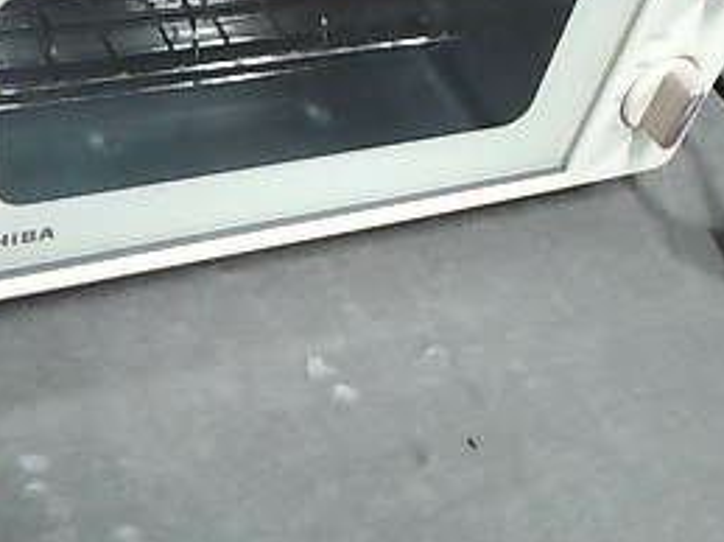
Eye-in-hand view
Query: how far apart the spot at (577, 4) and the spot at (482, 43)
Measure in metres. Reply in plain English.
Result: The segment joining the spot at (577, 4) and the spot at (482, 43) has a length of 0.039 metres.
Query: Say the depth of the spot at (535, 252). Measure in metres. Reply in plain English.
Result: The camera sees the spot at (535, 252) at a depth of 0.588 metres.
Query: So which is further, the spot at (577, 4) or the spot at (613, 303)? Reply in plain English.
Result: Given the spot at (577, 4) and the spot at (613, 303), the farther one from the lens is the spot at (613, 303).
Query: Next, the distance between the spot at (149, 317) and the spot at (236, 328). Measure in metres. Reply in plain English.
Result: The spot at (149, 317) and the spot at (236, 328) are 0.035 metres apart.
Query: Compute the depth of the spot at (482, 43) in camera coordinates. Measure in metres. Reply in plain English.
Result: The distance from the camera to the spot at (482, 43) is 0.489 metres.
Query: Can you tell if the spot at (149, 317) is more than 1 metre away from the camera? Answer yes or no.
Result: No.
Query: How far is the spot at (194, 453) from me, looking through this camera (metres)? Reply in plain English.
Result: The z-distance from the camera to the spot at (194, 453) is 0.472 metres.
